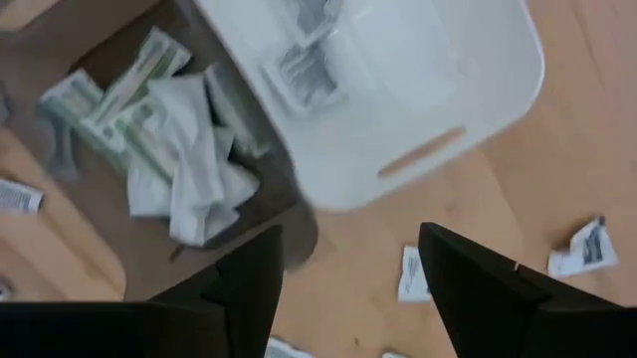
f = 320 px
<question>Question for the scene: gripper goes 20 cm ahead in its facing direction — is the small white packet at pixel (591, 255) still beyond it?</question>
<answer>No.</answer>
<question>Whether the small white packet at pixel (591, 255) is to the gripper's right.</question>
<answer>Yes.</answer>
<question>In the hand cam, gripper up or down to aim squarely at the small white packet at pixel (591, 255)?</question>
<answer>down</answer>
